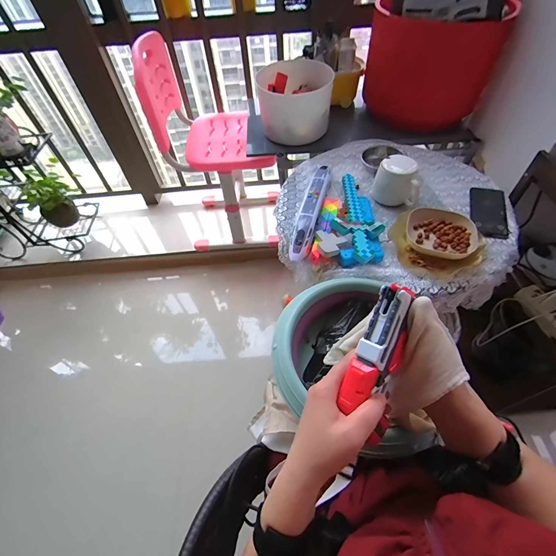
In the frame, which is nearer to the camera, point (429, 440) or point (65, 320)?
point (429, 440)

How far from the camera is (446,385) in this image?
298 millimetres

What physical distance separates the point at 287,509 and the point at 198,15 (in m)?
1.358

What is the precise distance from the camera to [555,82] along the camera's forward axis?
0.621m

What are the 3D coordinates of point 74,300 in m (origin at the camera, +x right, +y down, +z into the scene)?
(-1.509, 0.167, 2.264)

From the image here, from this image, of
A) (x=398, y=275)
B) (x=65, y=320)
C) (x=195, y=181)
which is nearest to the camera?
(x=398, y=275)

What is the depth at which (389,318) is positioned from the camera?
301mm

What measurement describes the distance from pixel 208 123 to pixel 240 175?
303mm

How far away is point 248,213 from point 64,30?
0.959 metres

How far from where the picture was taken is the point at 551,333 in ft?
2.289

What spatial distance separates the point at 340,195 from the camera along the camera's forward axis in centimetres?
78.9

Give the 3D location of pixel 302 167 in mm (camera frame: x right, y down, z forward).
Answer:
(74, -326, 886)

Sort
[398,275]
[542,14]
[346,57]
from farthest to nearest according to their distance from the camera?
[346,57] → [542,14] → [398,275]

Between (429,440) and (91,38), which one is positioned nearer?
(429,440)

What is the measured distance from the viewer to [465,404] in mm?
306

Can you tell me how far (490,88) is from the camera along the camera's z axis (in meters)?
0.865

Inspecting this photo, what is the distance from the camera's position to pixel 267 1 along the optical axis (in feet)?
3.330

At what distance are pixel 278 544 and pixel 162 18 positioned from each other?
1.396 meters

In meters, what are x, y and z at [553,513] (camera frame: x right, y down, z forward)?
(0.275, 0.235, 0.292)

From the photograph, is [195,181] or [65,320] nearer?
[195,181]

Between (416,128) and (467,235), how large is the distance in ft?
1.880

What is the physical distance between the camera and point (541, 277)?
0.776 m

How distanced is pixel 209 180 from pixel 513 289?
1.336 m
